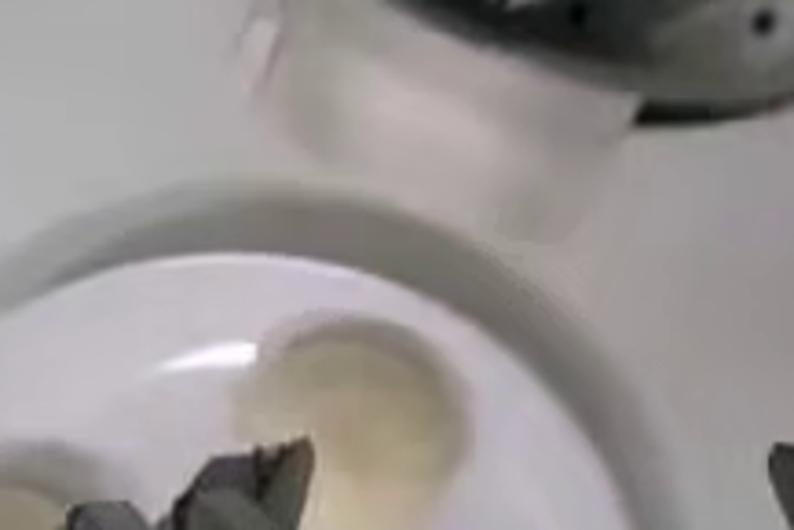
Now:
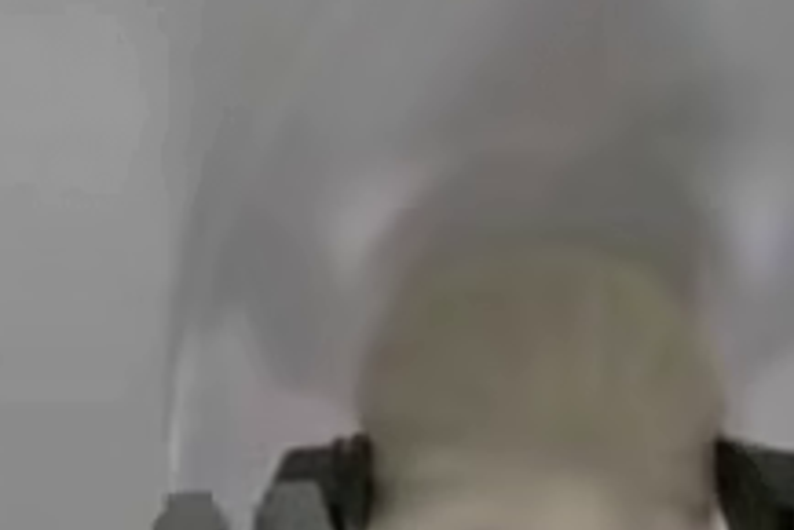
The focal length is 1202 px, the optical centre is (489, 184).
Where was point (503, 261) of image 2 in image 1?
[27, 482]
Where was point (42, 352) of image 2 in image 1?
out of view
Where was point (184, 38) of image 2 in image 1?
out of view
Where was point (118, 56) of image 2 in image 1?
out of view
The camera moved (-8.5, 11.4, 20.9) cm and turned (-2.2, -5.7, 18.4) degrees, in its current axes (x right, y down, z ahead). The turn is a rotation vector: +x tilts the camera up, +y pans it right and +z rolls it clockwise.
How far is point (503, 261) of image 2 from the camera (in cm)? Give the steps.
Match in image 1: (27, 482)
Lens distortion: small
Corrected for the turn = (27, 482) rotated by (2.2, 5.7, -18.4) degrees = (266, 533)
Disparity in y = 533 − 261 = 272 px
Pixels from centre = 533 − 184 = 349 px
Depth = (focal length × move down − pixels from centre × move ahead) ÷ disparity = (1202 × 11.4 − 349 × 20.9) ÷ 272 = (13702.8 − 7294.1) ÷ 272 = 6408.7 ÷ 272 = 23.6 cm
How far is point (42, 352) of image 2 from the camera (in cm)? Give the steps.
Match in image 1: out of view, so can't triangulate
Depth by eye ≈ 24.9 cm
